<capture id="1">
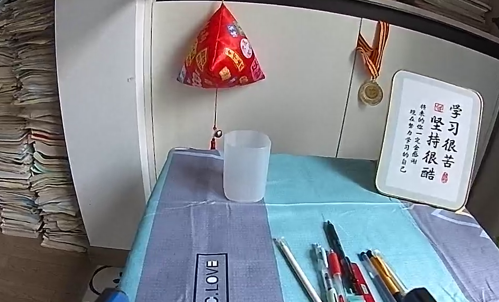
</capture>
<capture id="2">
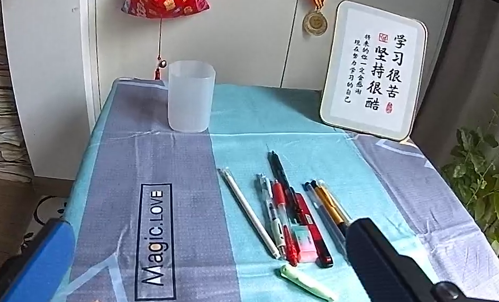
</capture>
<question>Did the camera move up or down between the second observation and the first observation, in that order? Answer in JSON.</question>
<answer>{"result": "up"}</answer>
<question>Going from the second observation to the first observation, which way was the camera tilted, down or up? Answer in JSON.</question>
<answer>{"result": "up"}</answer>
